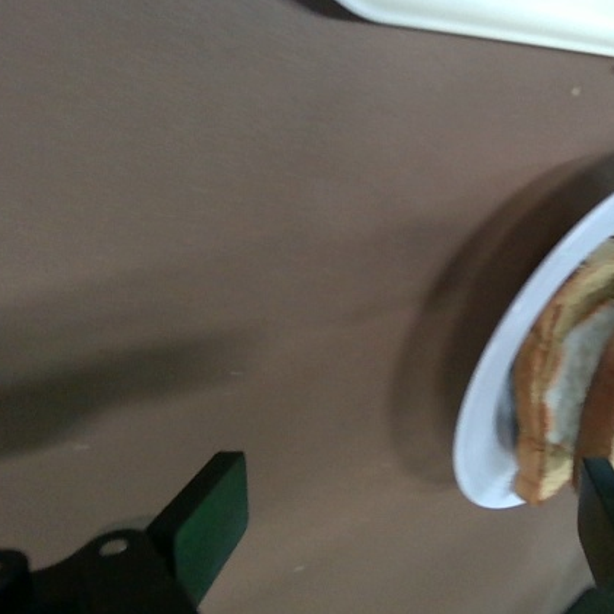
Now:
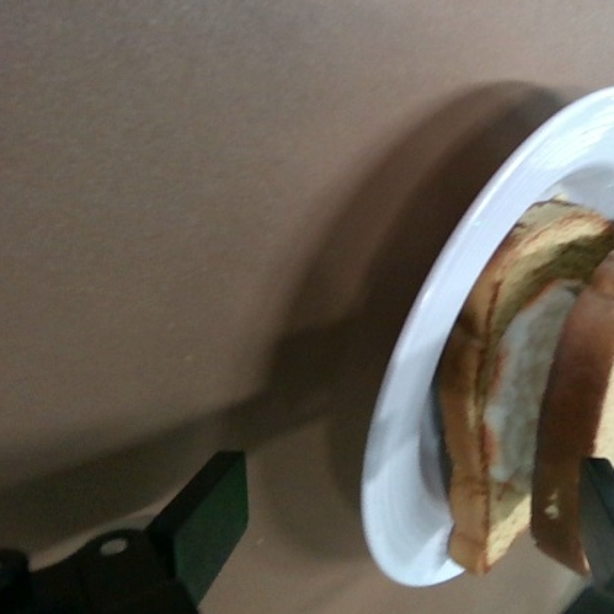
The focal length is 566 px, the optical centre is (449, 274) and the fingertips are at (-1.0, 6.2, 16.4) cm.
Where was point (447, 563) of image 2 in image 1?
[511, 495]
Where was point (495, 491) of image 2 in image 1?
[549, 449]
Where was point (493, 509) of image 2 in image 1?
[547, 462]
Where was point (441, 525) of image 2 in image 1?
[508, 468]
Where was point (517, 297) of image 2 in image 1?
[574, 315]
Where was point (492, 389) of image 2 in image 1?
[551, 379]
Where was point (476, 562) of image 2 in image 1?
[531, 497]
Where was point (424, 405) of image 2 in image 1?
[502, 383]
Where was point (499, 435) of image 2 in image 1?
[554, 412]
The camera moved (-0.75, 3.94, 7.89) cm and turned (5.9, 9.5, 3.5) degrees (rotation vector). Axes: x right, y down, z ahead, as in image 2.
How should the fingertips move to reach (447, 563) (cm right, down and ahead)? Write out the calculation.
Same point in image 1: (511, 495)
Lens distortion: small, but the shift is too small to rely on once the turn is undone
Estimated depth ~ 23.4 cm
Right of the camera ~ -0.1 cm
Down from the camera ~ 12.1 cm
Offset = (right, down, depth) - fingertips = (-0.1, 12.1, 23.4) - (-1.0, 6.2, 16.4) = (0.9, 5.9, 7.0) cm
If I closed now, would that point be between the fingertips? no
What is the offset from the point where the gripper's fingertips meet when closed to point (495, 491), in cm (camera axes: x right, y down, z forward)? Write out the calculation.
Same point in image 1: (549, 449)
Lens distortion: small
Corrected for the turn = (549, 449) rotated by (-5.9, -9.5, -3.5) degrees = (469, 508)
Shift in x = 469 - 495 = -26 px
Pixels from centre = 469 - 449 = 20 px
Depth = (focal length * move right - pixels from centre * move ahead) / shift = (566 * (-0.75) - 20 * 7.89) / (-26) = (-424.5 - 157.8) / (-26) = -582.3 / (-26) = 22.4 cm
Right of the camera = (x - centre x) * depth / focal length = (495 - 449) * 22.4 / 566 = 1.8 cm
Down from the camera = (y - centre y) * depth / focal length = (491 - 274) * 22.4 / 566 = 8.6 cm
Offset = (right, down, depth) - fingertips = (1.8, 8.6, 22.4) - (-1.0, 6.2, 16.4) = (2.8, 2.4, 6.0) cm
If I closed now, would that point be between the fingertips? no
